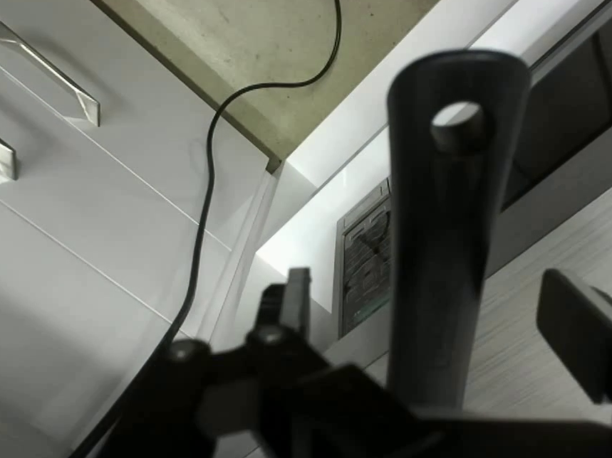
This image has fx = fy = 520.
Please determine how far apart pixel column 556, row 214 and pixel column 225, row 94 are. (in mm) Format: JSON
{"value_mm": 1006}
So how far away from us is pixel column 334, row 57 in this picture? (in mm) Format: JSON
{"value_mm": 1074}
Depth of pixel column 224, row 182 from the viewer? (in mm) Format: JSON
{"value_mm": 885}
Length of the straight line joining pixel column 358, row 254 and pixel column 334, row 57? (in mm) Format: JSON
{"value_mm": 647}
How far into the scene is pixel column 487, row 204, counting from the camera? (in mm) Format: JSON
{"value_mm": 126}
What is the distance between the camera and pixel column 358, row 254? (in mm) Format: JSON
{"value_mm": 550}
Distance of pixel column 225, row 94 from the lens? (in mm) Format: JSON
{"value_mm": 1141}
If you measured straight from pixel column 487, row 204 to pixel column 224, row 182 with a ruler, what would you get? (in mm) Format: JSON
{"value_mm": 784}
